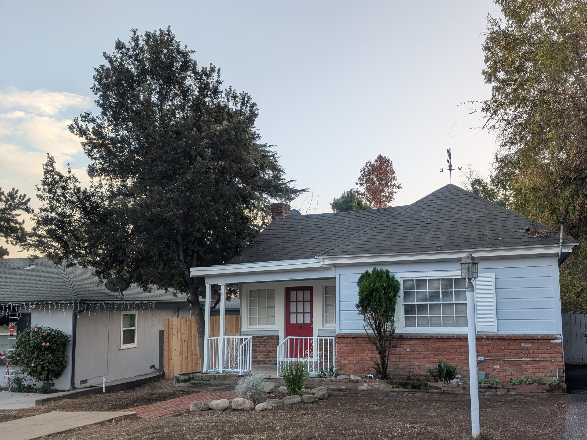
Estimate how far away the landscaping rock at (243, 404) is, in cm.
780.5
